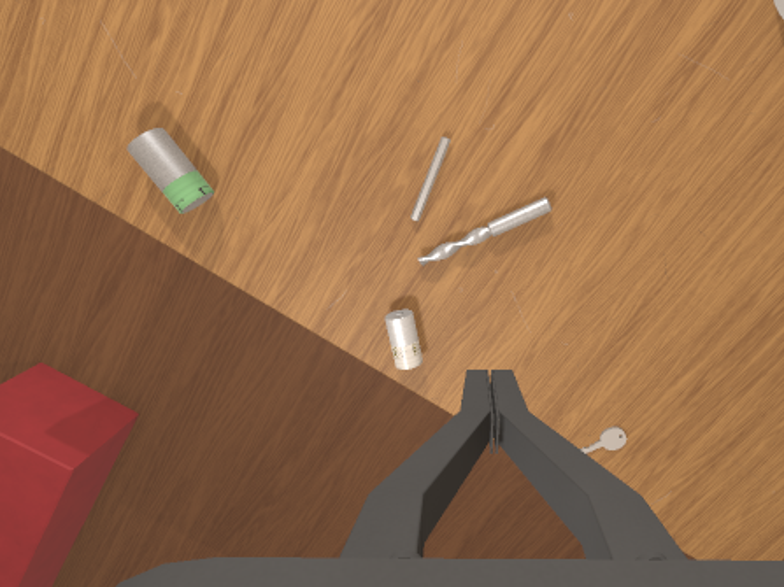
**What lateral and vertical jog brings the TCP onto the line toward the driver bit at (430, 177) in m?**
0.035 m to the left, then 0.043 m up

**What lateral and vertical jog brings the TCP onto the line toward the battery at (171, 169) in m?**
0.241 m to the left, then 0.051 m up

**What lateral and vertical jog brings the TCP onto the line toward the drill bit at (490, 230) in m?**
0.016 m to the right, then 0.000 m up

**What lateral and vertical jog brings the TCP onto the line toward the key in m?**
0.139 m to the right, then 0.215 m down

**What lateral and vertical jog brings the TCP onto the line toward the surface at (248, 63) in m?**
0.179 m to the left, then 0.131 m up

